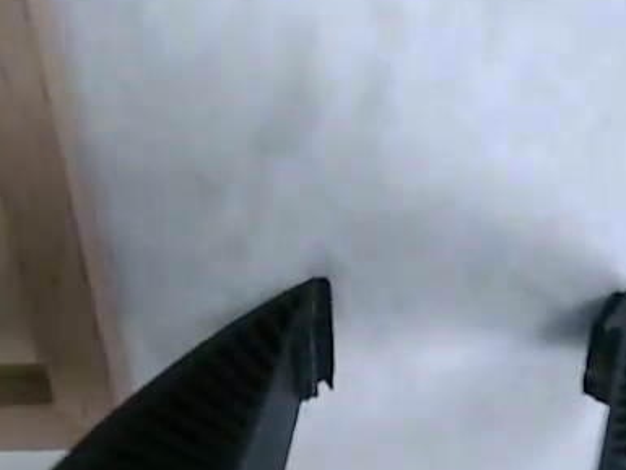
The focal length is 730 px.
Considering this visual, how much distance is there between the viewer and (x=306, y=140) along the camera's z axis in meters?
0.110

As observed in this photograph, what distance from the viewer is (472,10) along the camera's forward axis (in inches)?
3.95

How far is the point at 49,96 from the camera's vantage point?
4.05 inches

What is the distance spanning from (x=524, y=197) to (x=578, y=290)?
1.9 cm

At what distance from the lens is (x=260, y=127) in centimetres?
11.0

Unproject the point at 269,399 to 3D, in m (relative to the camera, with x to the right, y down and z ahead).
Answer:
(-0.006, 0.022, 0.100)

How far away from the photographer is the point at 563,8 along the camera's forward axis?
3.90 inches

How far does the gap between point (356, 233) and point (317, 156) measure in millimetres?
14

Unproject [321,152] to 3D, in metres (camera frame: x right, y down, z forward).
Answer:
(0.001, -0.013, 0.111)

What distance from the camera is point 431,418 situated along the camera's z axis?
0.128 m

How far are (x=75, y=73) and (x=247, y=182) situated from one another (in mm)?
29

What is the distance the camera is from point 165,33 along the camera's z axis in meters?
0.106

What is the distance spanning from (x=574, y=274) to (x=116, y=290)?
7.4cm

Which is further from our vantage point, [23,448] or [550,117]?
[23,448]

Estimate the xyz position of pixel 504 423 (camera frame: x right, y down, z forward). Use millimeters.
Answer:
(34, 33, 128)

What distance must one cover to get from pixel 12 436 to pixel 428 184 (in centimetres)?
8.0

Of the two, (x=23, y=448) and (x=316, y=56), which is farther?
(x=23, y=448)

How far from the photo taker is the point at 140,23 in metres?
0.105

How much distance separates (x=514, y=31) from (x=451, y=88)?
0.039 ft

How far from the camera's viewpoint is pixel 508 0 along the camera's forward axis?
99mm
